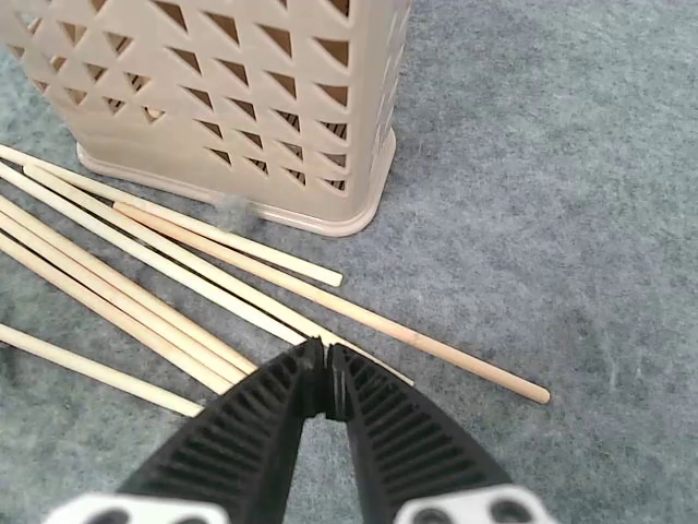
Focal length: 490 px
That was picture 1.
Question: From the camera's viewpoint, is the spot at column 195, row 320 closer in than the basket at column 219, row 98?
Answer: No.

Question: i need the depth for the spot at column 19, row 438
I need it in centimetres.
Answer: Around 17.3 cm.

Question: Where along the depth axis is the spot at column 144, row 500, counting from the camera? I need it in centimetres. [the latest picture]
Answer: Around 7.3 cm.

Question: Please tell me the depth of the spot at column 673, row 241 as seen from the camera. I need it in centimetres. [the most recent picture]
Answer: Around 21.5 cm.

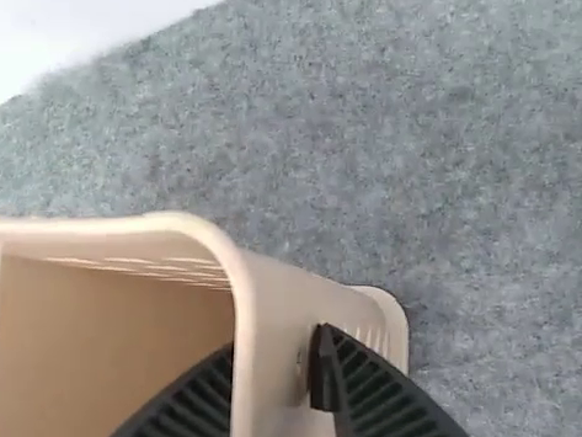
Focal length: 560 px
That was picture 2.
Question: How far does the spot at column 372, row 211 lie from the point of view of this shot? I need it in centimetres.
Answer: Around 24.1 cm.

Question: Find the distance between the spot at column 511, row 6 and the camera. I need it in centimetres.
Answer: Around 23.6 cm.

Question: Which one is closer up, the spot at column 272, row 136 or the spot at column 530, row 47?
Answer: The spot at column 530, row 47.

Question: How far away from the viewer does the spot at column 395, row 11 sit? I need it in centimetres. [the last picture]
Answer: Around 25.6 cm.

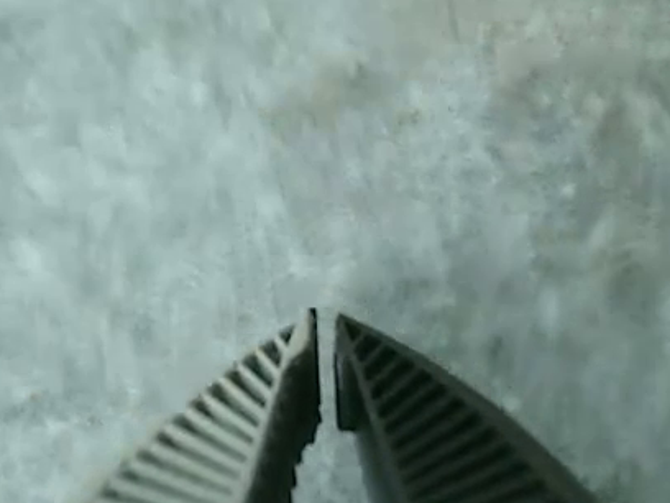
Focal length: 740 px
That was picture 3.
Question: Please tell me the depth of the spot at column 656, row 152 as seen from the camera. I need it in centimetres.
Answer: Around 14.7 cm.

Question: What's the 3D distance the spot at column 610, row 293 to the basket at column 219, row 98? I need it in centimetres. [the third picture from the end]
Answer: Around 16.8 cm.

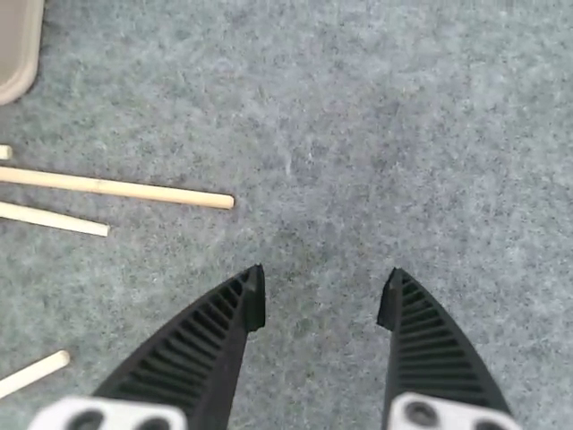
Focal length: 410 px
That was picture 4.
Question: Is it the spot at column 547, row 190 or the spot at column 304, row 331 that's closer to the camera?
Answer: The spot at column 304, row 331.

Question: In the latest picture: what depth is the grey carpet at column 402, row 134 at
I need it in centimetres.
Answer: Around 18.4 cm.

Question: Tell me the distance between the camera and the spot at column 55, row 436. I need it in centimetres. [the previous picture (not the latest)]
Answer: Around 16.3 cm.

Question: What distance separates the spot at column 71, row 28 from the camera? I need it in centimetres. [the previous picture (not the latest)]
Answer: Around 17.7 cm.

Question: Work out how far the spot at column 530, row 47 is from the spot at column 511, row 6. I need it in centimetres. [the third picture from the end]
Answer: Around 2.1 cm.

